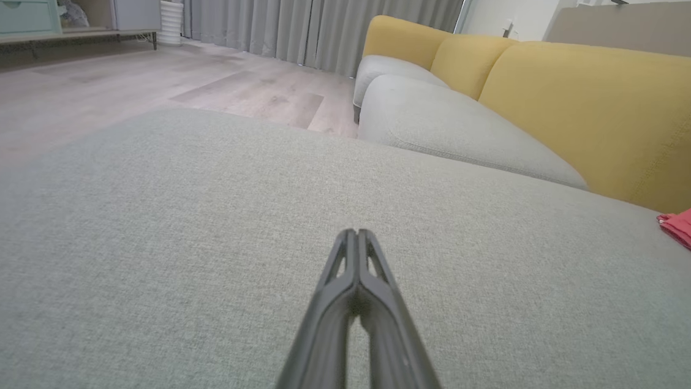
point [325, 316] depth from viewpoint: 2.7 inches.
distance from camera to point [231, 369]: 5.8 inches.
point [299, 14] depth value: 131.5 inches.
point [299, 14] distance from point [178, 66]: 66.2 inches.
